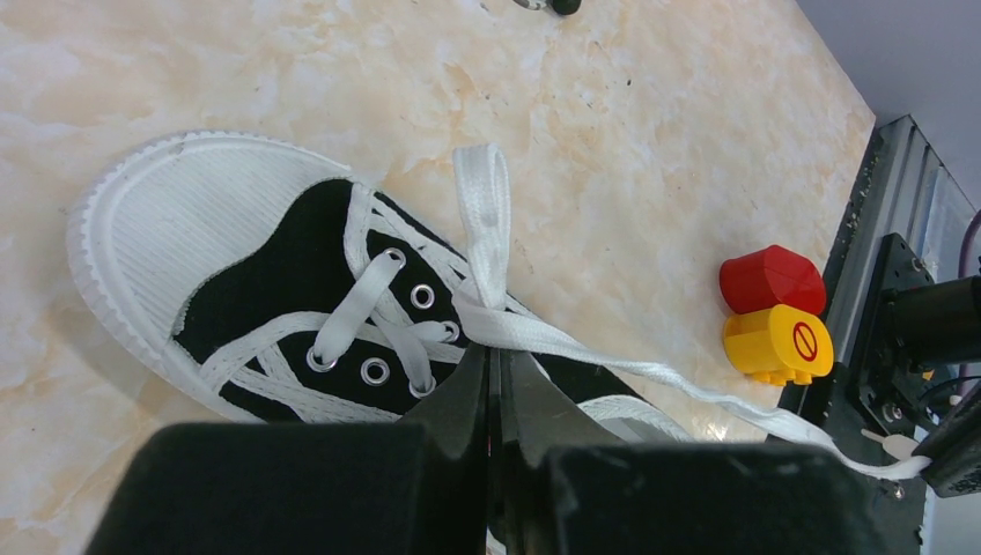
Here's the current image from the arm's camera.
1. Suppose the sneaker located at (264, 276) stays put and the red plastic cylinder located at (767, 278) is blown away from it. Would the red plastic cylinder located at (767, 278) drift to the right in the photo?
yes
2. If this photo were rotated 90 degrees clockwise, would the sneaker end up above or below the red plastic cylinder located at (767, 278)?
above
